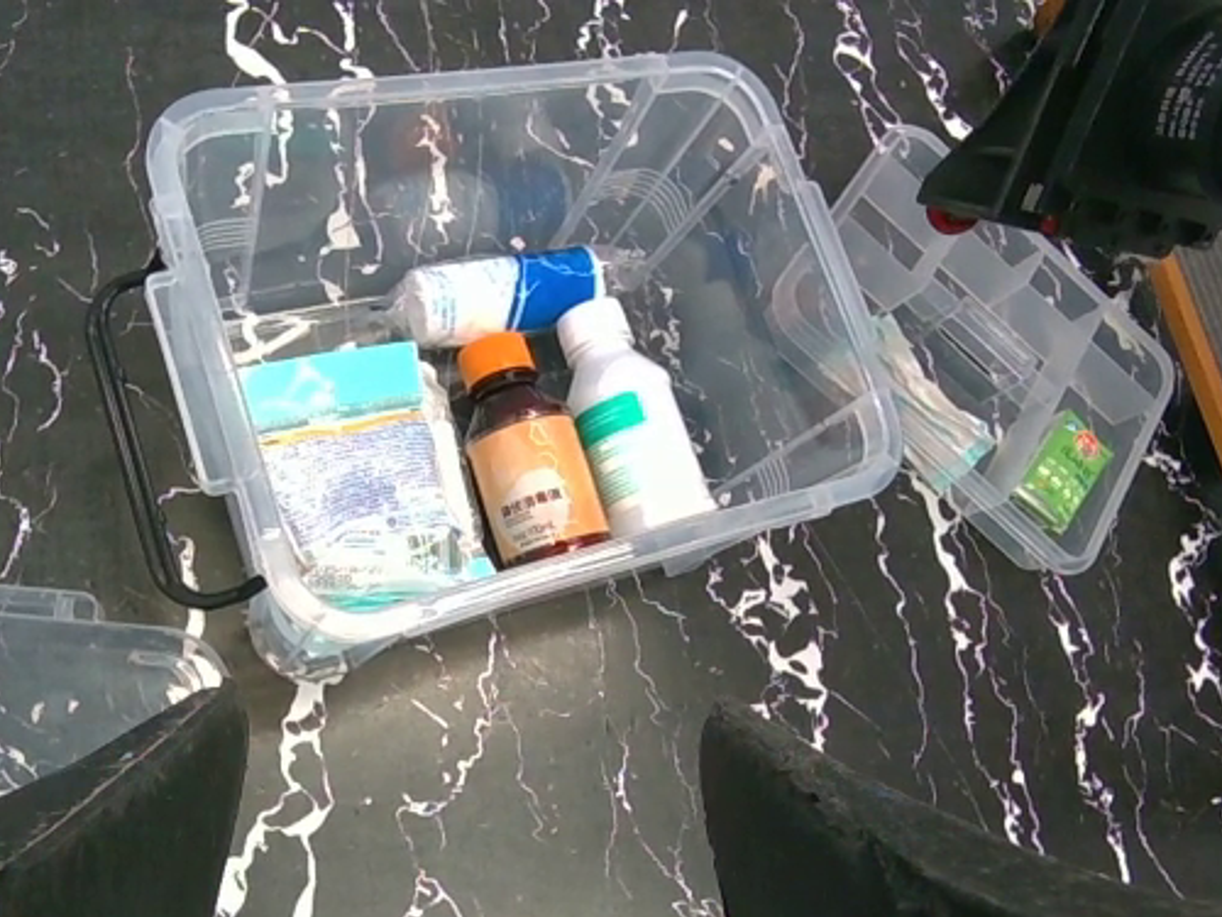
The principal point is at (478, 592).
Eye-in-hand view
quick one: x, y, z of the green packet from the camera in mm? axes x right, y down, z forward.
(295, -67, 471)
